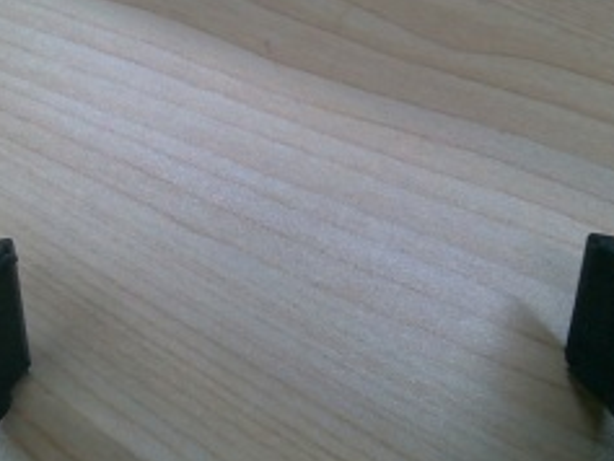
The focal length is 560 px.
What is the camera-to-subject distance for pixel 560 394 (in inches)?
3.92

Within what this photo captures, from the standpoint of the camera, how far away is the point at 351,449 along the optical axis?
0.09m

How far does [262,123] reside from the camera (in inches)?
4.64

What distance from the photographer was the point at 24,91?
116 millimetres

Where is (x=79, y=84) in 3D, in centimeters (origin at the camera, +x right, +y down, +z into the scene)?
(-5.0, -3.2, 11.8)

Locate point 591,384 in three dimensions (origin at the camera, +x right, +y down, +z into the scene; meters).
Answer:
(0.043, 0.024, 0.092)

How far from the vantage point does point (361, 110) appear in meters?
0.12

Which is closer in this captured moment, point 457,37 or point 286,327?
point 286,327

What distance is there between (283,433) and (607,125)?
93mm

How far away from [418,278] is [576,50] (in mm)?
70

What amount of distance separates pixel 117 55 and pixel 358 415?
0.09 m

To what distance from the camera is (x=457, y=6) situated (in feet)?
0.45

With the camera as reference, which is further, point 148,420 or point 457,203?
point 457,203

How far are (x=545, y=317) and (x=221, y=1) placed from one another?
98 mm

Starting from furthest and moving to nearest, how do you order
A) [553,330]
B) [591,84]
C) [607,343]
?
[591,84] → [553,330] → [607,343]

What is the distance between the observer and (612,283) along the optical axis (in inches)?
3.19

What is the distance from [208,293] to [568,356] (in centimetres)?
6.3

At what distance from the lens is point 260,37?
5.04 inches

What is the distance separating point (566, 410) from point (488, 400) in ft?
0.04

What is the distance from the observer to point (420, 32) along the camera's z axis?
0.13 meters

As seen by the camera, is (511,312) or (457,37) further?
(457,37)

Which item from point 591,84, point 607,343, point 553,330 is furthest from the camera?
point 591,84

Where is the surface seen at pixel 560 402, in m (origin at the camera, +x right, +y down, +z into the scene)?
(0.042, 0.029, 0.099)
